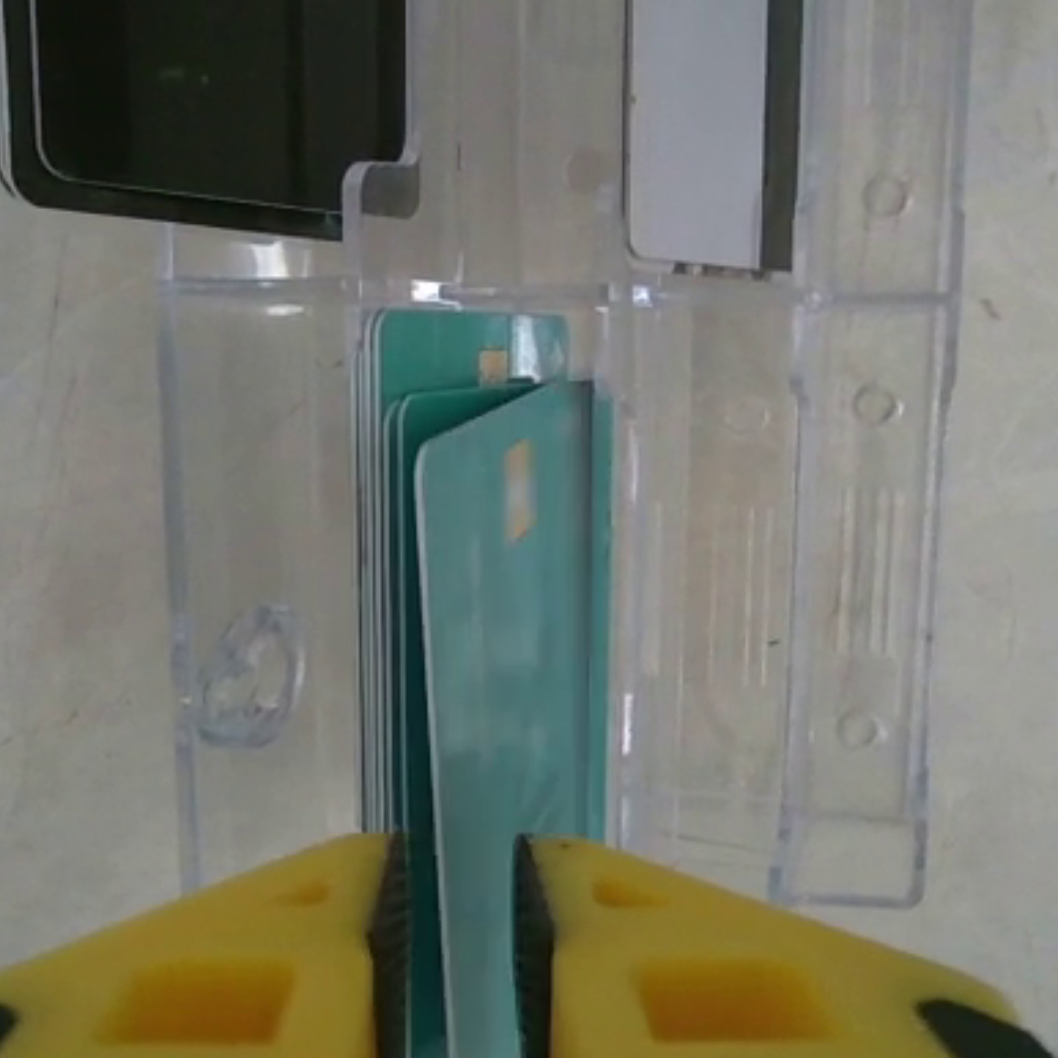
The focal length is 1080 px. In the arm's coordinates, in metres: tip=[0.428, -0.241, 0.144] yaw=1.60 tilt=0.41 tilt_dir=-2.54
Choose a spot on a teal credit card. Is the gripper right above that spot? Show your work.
Teal credit card: at (511, 618)
Going straight down, the gripper lands at: (542, 731)
Error right in the image ≈ -0.004 m
Error up in the image ≈ 0.015 m
Image right, in the arm's axes = (cos(yaw), sin(yaw)) = (cos(1.60), sin(1.60)) = (-0.029, 1.000)
Image up, in the arm's axes = (-sin(yaw), cos(yaw)) = (-1.000, -0.029)
Move = error right × image right + error up × image up = -0.004 × (-0.029, 1.000) + 0.015 × (-1.000, -0.029) = (-0.015, -0.004) m
Target = tip + move = (0.428, -0.241) + (-0.015, -0.004) = (0.413, -0.245) m
Distance to move = √((-0.015)² + (-0.004)²) = 0.016 m
Lined up (within 0.02 m)? 0.016 < 0.02, so yes
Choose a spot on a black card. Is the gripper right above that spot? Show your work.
Black card: at (198, 17)
Going straight down, the gripper lands at: (542, 731)
Error right in the image ≈ -0.031 m
Error up in the image ≈ 0.081 m
Image right, in the arm's axes = (cos(yaw), sin(yaw)) = (cos(1.60), sin(1.60)) = (-0.029, 1.000)
Image up, in the arm's axes = (-sin(yaw), cos(yaw)) = (-1.000, -0.029)
Move = error right × image right + error up × image up = -0.031 × (-0.029, 1.000) + 0.081 × (-1.000, -0.029) = (-0.080, -0.033) m
Target = tip + move = (0.428, -0.241) + (-0.080, -0.033) = (0.348, -0.274) m
Distance to move = √((-0.080)² + (-0.033)²) = 0.087 m
Lined up (within 0.02 m)? 0.087 ≥ 0.02, so no
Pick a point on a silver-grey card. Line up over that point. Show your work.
Silver-grey card: at (703, 47)
Going straight down, the gripper lands at: (542, 731)
Error right in the image ≈ 0.018 m
Error up in the image ≈ 0.086 m
Image right, in the arm's axes = (cos(yaw), sin(yaw)) = (cos(1.60), sin(1.60)) = (-0.029, 1.000)
Image up, in the arm's axes = (-sin(yaw), cos(yaw)) = (-1.000, -0.029)
Move = error right × image right + error up × image up = 0.018 × (-0.029, 1.000) + 0.086 × (-1.000, -0.029) = (-0.087, 0.016) m
Target = tip + move = (0.428, -0.241) + (-0.087, 0.016) = (0.341, -0.225) m
Distance to move = √((-0.087)² + 0.016²) = 0.088 m
Lined up to begin with (within 0.02 m)? 0.088 ≥ 0.02, so no
